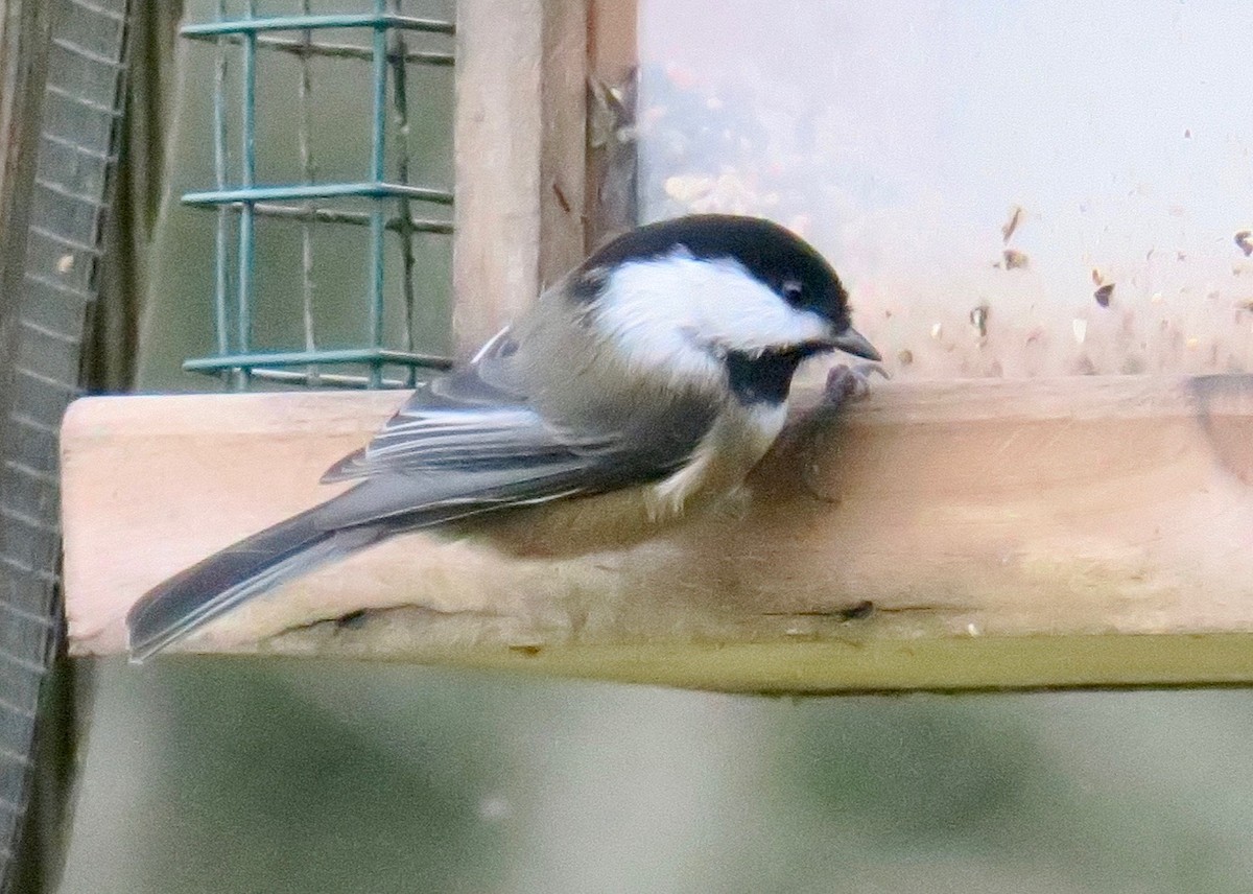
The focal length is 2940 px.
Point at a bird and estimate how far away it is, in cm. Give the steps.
Pixel: (565, 415)
Endpoints: (133, 635), (834, 277)
Size in the image = √((834 - 133)² + (635 - 277)²) = 787 px
Real size ≈ 11.4 cm
Distance = focal length × real size / size in the image = 2940 × 11.4 / 787 = 42.6 cm
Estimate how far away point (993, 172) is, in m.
0.44
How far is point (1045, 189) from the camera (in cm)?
43.2
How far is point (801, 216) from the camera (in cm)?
44.8
